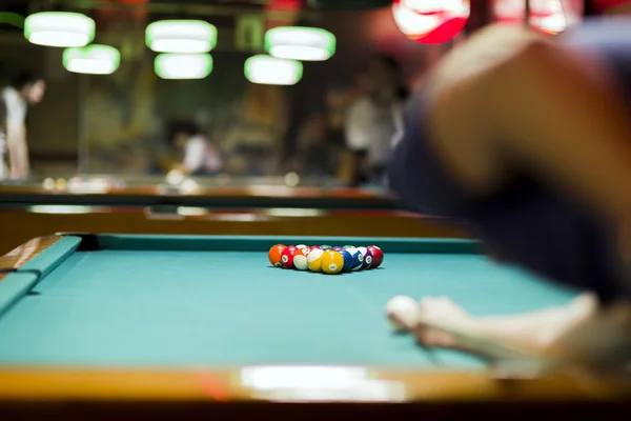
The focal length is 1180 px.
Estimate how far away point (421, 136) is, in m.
1.646
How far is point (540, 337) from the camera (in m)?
1.720
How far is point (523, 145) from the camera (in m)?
1.605
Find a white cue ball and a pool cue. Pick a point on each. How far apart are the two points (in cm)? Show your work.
White cue ball: pixel (402, 313), depth ≈ 179.0 cm
Pool cue: pixel (494, 351), depth ≈ 171.3 cm
Offset in the image plane ≈ 13.8 cm
Depth offset = 179.0 - 171.3 = 7.7 cm
Total distance = sqrt(offset in the image plane^2 + depth offset^2) = sqrt(13.8^2 + 7.7^2) = 15.8 cm
